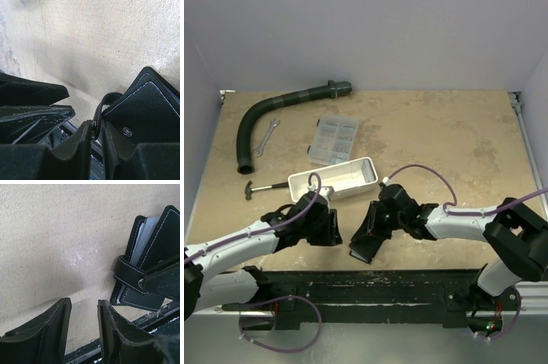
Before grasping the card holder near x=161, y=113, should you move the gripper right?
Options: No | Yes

Yes

